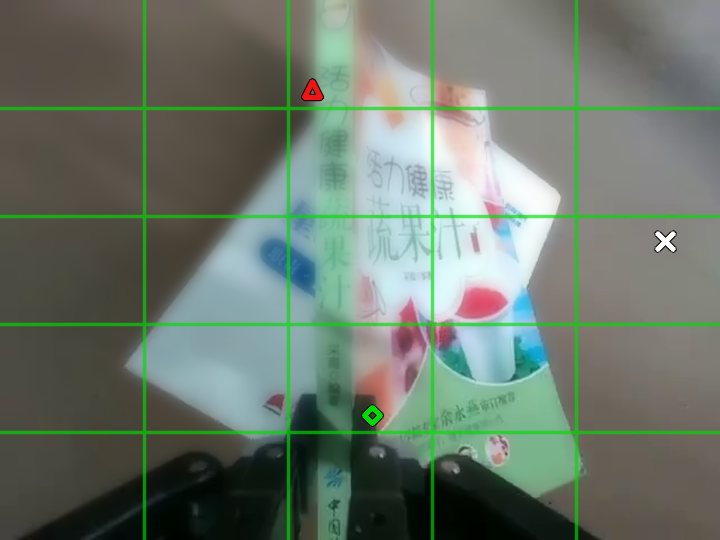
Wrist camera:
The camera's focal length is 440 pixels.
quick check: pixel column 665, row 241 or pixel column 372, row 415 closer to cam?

pixel column 372, row 415

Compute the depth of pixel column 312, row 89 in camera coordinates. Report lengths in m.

0.306 metres

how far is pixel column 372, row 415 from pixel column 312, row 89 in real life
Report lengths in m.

0.247 metres

